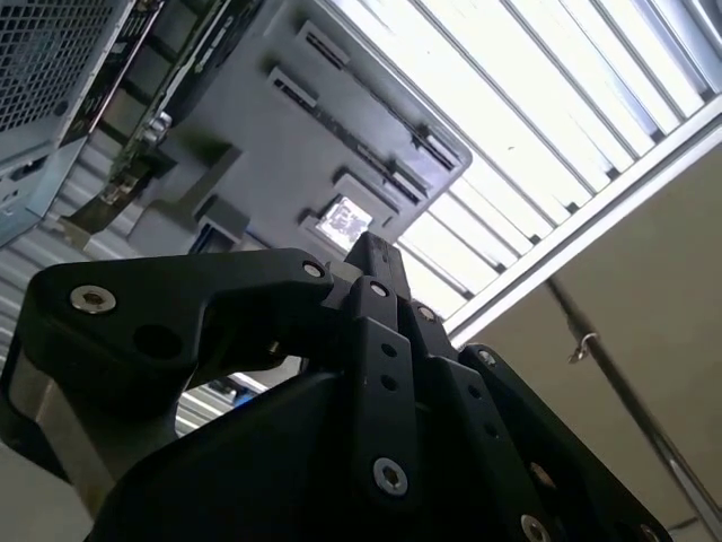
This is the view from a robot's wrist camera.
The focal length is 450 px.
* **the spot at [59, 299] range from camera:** 7 cm
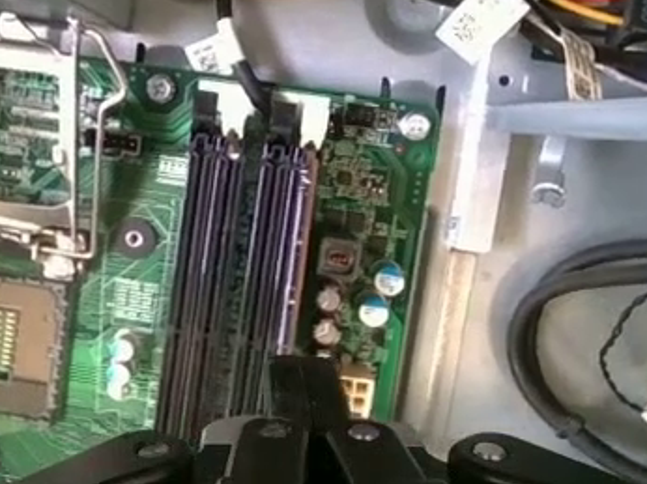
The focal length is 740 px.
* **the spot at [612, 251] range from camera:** 22 cm
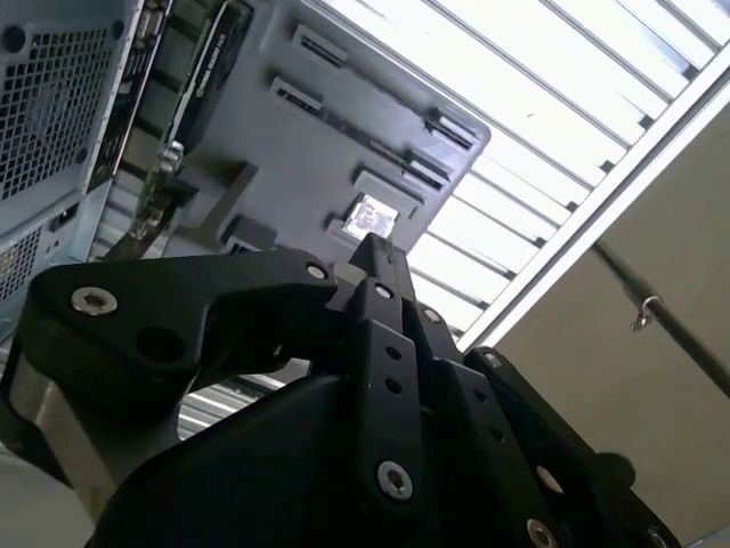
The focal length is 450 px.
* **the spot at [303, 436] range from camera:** 7 cm
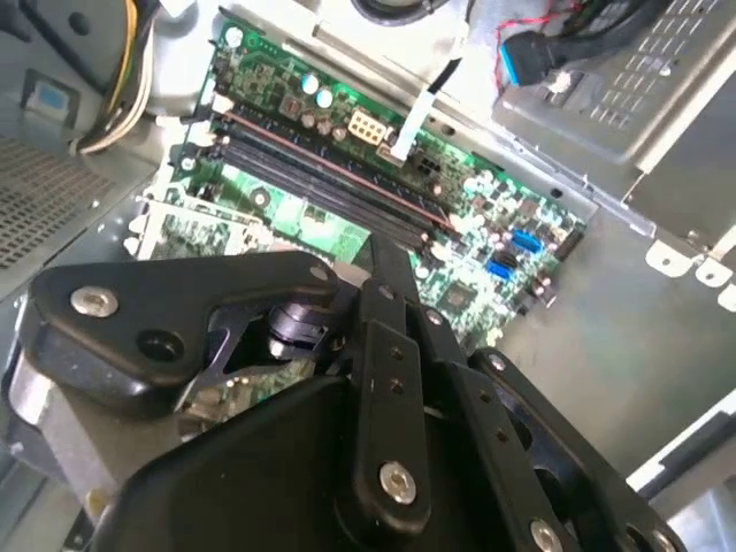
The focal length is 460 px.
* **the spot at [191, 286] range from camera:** 8 cm
